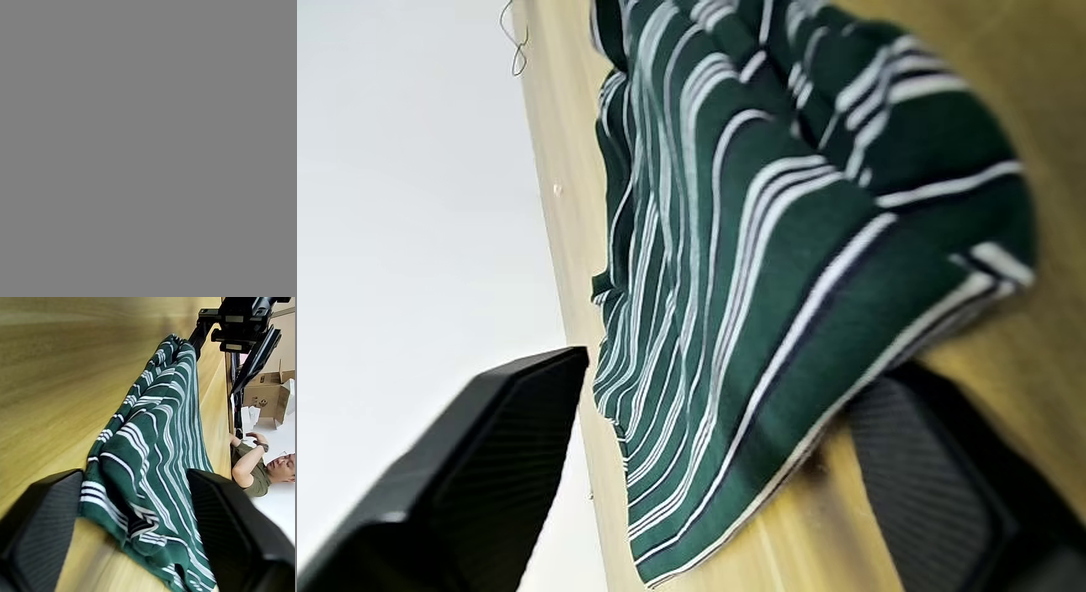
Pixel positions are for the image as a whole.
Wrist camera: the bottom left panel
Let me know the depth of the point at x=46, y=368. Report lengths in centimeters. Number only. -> 9.0
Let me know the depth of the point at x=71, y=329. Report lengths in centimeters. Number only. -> 10.6
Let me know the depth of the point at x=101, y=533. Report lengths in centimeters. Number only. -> 11.2
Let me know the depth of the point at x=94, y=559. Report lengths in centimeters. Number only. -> 10.6
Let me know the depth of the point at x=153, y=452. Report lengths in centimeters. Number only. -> 16.6
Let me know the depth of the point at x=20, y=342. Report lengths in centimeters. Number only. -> 7.9
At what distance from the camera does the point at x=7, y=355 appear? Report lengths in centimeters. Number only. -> 7.4
